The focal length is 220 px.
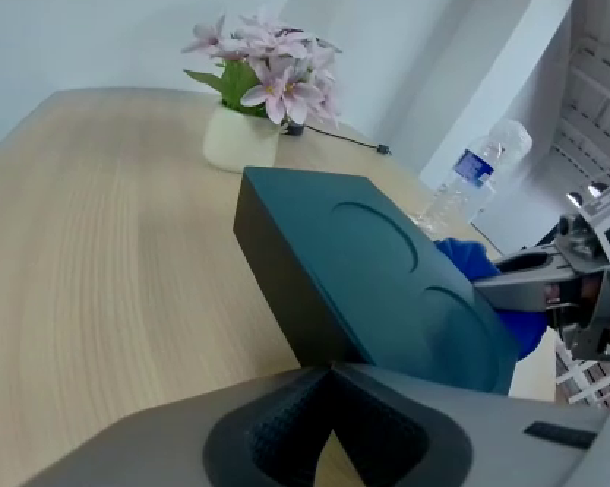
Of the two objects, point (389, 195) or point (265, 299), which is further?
point (389, 195)

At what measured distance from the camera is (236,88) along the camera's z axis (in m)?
0.213

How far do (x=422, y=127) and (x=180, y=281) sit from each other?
3.879 feet

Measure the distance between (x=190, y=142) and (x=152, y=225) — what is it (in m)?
0.192

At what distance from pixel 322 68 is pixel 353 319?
26.4cm

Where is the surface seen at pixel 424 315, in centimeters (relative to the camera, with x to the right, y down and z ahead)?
(7.8, 4.7, 12.8)

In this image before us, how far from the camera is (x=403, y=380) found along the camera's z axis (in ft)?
0.252

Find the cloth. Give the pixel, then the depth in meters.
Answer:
(479,263), 0.175 meters

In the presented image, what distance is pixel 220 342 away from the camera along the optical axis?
0.442 feet

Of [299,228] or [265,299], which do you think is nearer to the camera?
[299,228]

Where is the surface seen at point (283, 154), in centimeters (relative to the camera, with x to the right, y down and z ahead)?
(-4.1, -16.2, 38.8)

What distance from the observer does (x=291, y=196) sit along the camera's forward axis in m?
0.160

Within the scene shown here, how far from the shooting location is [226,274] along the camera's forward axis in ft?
0.575

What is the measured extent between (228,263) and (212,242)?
2.8cm

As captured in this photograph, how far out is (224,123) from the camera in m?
0.246

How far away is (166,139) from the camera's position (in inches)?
11.53

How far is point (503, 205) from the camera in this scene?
3.221m

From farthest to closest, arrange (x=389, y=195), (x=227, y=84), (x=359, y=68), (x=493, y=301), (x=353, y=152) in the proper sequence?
1. (x=359, y=68)
2. (x=353, y=152)
3. (x=389, y=195)
4. (x=227, y=84)
5. (x=493, y=301)
